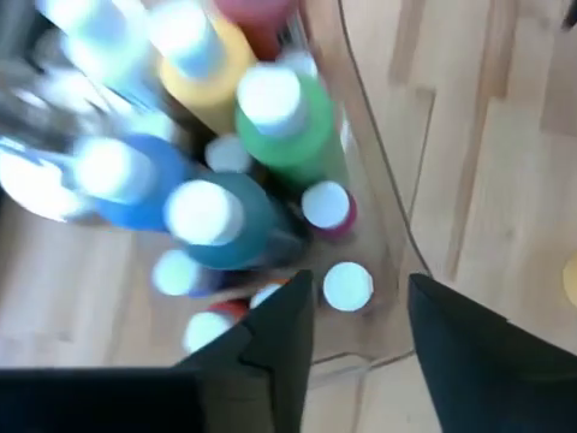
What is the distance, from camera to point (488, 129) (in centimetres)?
30.7

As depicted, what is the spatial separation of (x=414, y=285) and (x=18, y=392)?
0.09 metres

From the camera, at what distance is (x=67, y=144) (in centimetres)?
30.7

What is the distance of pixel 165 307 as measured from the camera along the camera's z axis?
0.34 metres

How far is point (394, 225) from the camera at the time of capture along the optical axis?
0.31 m

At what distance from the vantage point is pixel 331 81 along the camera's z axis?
0.34 m

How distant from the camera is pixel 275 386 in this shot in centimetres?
6.0

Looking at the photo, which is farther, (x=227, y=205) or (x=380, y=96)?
(x=380, y=96)

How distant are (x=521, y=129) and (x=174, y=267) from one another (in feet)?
0.93

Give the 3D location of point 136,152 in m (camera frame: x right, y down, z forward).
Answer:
(-0.070, -0.030, 0.188)

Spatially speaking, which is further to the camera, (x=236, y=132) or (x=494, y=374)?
(x=236, y=132)

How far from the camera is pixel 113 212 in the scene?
0.670 ft

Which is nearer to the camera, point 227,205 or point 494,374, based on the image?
point 494,374

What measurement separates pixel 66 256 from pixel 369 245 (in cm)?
26.7

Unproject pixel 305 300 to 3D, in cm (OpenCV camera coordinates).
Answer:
(0.4, 1.9, 8.6)

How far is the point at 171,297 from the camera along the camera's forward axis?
1.118 feet

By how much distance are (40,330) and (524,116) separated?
0.45 m

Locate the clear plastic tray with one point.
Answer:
(386,181)
